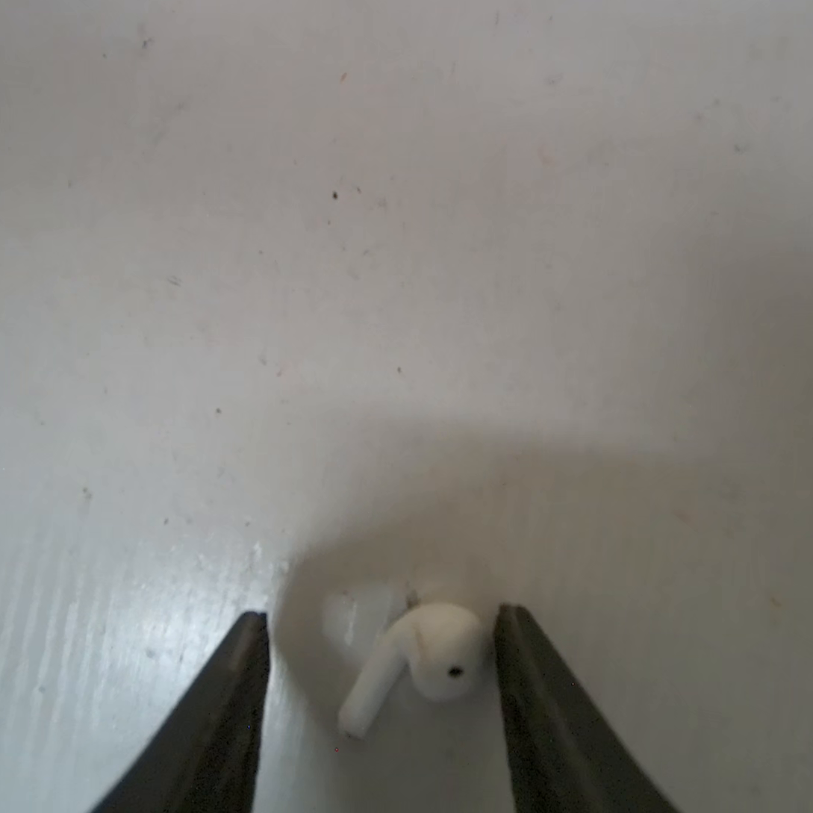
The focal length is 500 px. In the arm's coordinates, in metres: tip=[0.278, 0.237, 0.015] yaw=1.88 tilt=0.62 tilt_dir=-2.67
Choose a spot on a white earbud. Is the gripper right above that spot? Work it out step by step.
White earbud: at (435, 640)
Spot straight below the gripper: (381, 621)
Error right in the image ~ 0.011 m
Error up in the image ~ -0.002 m
Image right, in the arm's axes = (cos(yaw), sin(yaw)) = (cos(1.88), sin(1.88)) = (-0.304, 0.953)
Image up, in the arm's axes = (-sin(yaw), cos(yaw)) = (-0.953, -0.304)
Move = error right * image right + error up * image up = 0.011 * (-0.304, 0.953) + (-0.002) * (-0.953, -0.304) = (-0.001, 0.011) m
Goal = tip + move = (0.278, 0.237) + (-0.001, 0.011) = (0.277, 0.248) m
Distance to move = sqrt((-0.001)**2 + 0.011**2) = 0.011 m
Lined up (within 0.02 m)? 0.011 < 0.02, so yes
